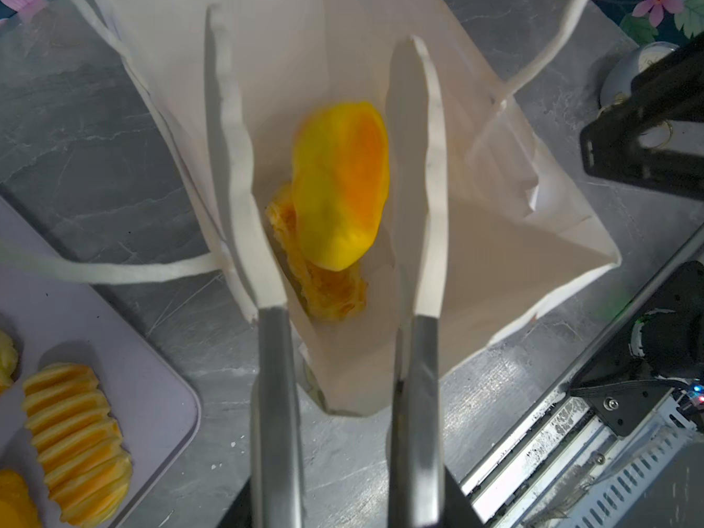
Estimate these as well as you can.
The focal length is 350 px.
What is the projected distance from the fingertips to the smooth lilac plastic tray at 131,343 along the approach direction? 24.1 centimetres
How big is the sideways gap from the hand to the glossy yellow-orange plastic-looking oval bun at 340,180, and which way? left: 0.4 centimetres
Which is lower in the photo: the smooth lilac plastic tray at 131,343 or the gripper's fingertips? the gripper's fingertips
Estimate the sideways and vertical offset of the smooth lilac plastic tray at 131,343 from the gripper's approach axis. left: 22.6 centimetres, down: 13.1 centimetres
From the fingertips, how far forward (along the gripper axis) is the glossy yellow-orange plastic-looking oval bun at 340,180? 9.8 centimetres
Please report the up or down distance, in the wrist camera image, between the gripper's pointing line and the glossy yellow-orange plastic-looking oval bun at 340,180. up: 5.5 centimetres
